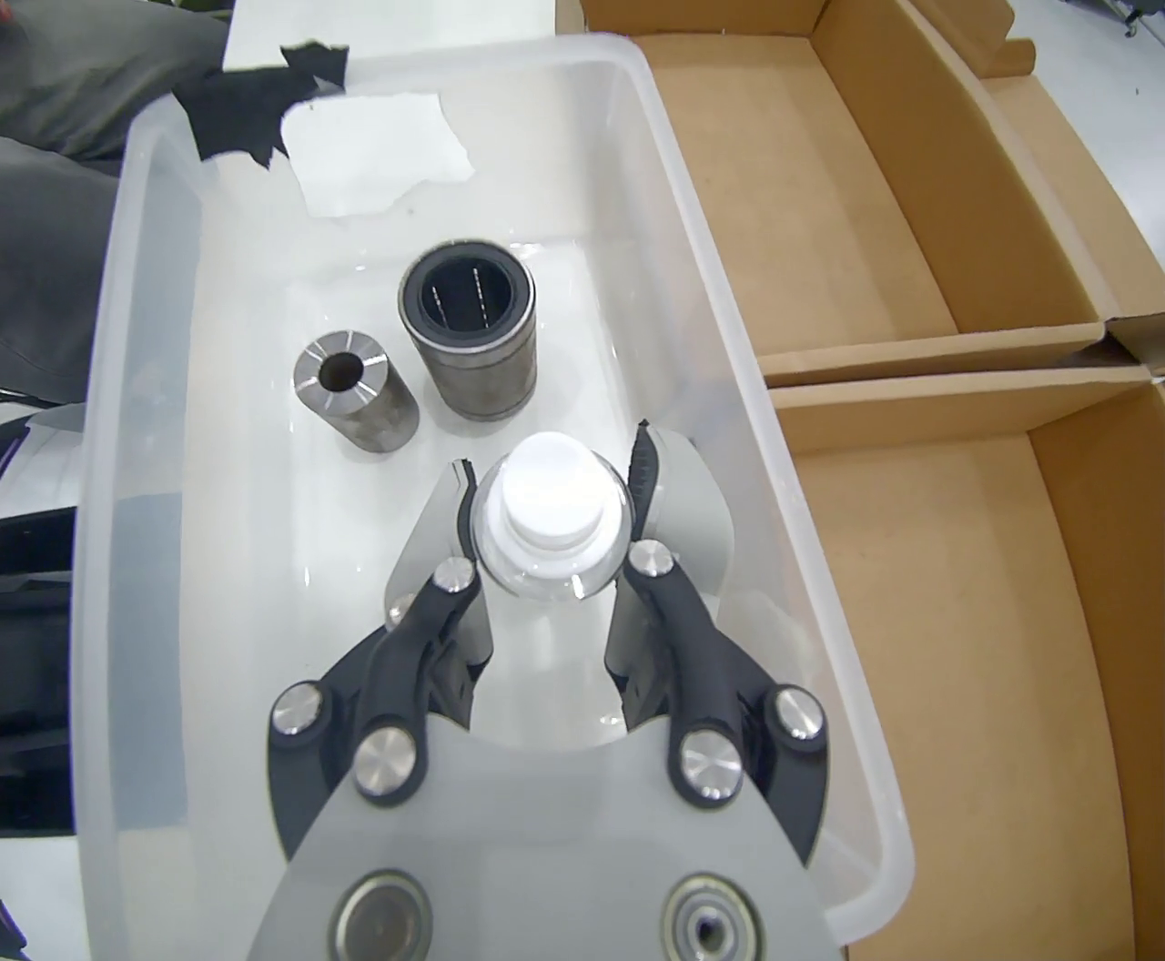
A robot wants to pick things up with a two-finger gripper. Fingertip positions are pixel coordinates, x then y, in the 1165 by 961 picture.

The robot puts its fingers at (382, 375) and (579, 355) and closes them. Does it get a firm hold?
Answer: Yes

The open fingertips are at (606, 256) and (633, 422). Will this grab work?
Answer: No

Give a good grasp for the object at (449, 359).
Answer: [[396, 357], [558, 315]]

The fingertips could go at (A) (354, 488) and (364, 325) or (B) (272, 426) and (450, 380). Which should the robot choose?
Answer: A

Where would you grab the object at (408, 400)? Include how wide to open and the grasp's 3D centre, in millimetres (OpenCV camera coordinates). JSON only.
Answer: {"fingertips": [[348, 328], [378, 487]], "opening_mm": 83, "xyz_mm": [-95, -30, 202]}

